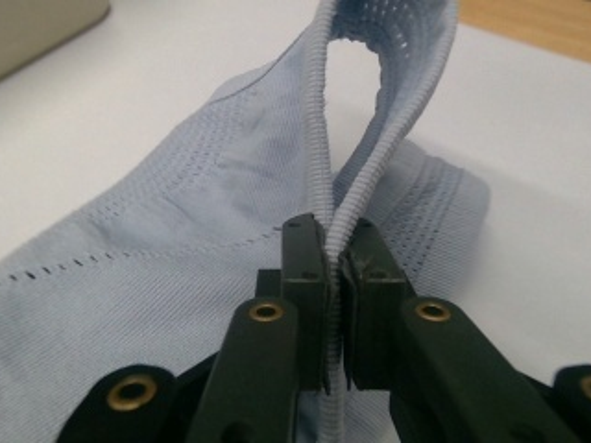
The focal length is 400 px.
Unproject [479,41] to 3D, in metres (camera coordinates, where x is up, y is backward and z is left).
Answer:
(0.108, -0.240, -0.110)

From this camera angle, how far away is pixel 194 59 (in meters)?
0.266

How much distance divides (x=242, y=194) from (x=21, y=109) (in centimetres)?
18.1

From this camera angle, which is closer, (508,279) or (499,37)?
(508,279)

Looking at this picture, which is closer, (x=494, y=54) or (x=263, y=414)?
(x=263, y=414)

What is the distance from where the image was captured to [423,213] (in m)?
0.172

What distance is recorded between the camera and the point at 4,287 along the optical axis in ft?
0.570

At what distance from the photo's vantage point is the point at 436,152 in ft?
0.643

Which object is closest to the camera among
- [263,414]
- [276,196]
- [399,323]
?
[263,414]

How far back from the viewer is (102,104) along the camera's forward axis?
251mm

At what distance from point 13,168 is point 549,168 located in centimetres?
28.1

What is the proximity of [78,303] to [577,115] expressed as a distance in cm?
25.0

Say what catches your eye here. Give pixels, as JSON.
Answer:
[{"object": "ribbed hem", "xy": [325, 139]}]

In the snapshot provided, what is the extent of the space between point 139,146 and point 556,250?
0.210 metres

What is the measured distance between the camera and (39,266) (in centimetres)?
17.9

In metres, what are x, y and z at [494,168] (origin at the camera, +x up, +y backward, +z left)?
(0.025, -0.186, -0.092)

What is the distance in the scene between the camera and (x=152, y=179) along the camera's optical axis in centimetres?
19.9

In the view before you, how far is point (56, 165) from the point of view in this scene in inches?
8.87
